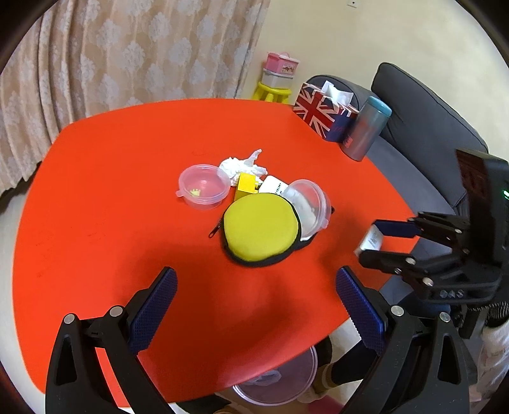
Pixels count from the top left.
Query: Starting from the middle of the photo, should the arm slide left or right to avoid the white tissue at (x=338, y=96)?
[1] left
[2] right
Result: 1
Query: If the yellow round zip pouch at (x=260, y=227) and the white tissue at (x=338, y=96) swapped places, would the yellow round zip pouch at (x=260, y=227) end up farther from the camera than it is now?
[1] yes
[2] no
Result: 1
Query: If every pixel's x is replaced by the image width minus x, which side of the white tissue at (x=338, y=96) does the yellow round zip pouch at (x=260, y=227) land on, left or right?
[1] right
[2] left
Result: 1
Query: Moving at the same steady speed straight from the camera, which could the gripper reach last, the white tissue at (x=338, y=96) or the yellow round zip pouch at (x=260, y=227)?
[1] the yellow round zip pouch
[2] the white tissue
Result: 2
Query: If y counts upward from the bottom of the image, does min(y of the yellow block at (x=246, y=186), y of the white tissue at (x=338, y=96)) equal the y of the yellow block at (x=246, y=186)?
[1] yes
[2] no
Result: 1
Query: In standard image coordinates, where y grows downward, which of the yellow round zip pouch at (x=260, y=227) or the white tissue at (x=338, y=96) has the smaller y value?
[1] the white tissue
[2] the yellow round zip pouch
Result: 1
